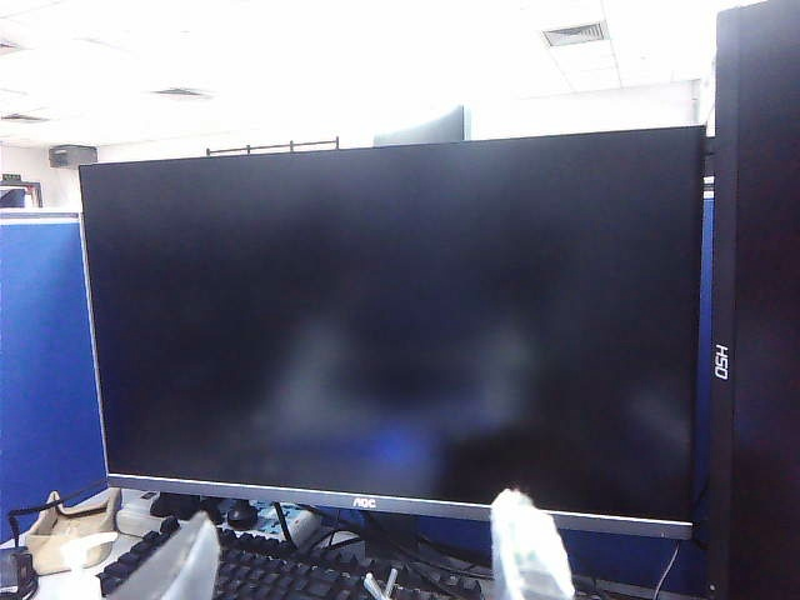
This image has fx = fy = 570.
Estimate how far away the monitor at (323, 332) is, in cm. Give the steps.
True size ≈ 61.7 cm
Endpoints: (94, 332), (696, 332)
Apparent size = 696 − 94 = 602 px
Depth = focal length × true size ÷ apparent size = 570 × 61.7 ÷ 602 = 58.4 cm
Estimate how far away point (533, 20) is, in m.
4.836
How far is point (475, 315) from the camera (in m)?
0.542
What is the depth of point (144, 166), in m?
0.596
